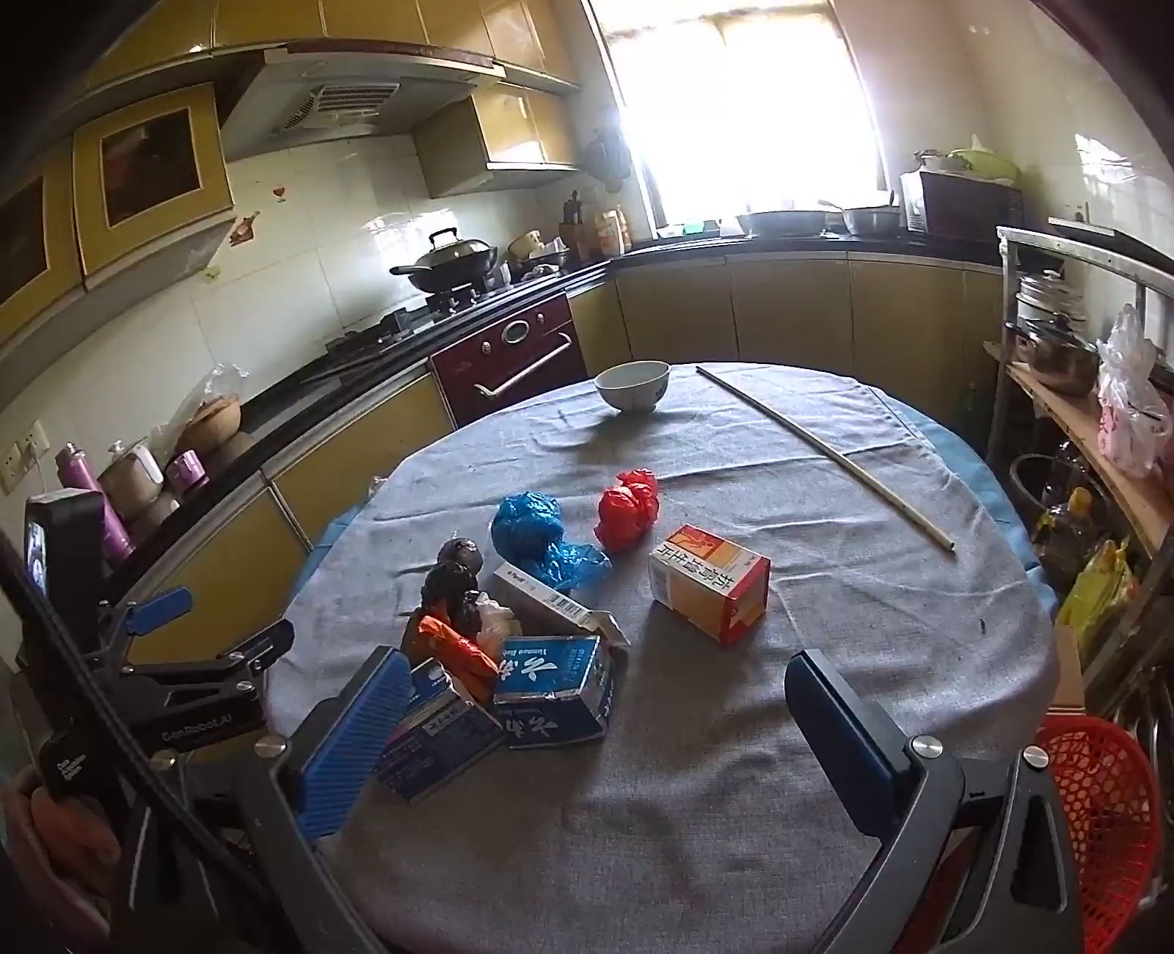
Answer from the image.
Input: Which is nearest the camera out of the cardboard box at (706, 577) and the white bowl at (642, 389)? Tell me briefly.
Output: The cardboard box is in front.
Input: How long is the cardboard box at (706, 577) in reality (mm)? Tell me briefly.
Output: I make the cardboard box at (706, 577) about 95 mm.
Input: What depth does the camera see the chopstick at (853, 468) at (mm)? Tell me briefly.
Output: Its depth is about 431 mm.
Input: How wide is the cardboard box at (706, 577), for grasping purposes (mm)? Tell me briefly.
Output: Around 66 mm across.
Input: What distance is there between the chopstick at (853, 468) and the white bowl at (642, 389) (mm)? Tell me briefly.
Output: About 317 mm, straight-line.
